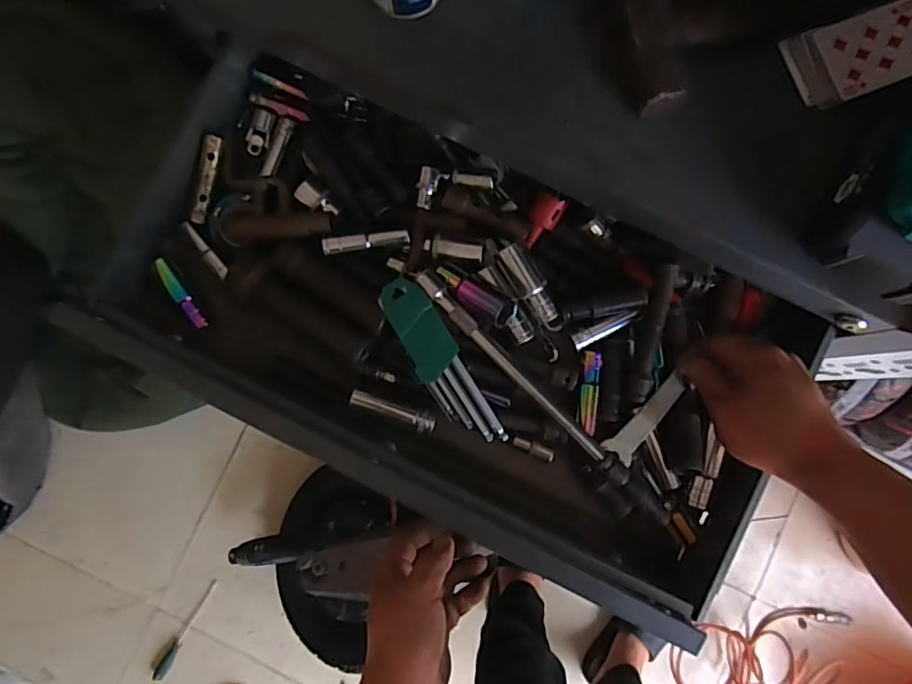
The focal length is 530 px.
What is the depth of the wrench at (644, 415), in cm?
48.4
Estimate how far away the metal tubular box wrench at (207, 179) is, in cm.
51.4
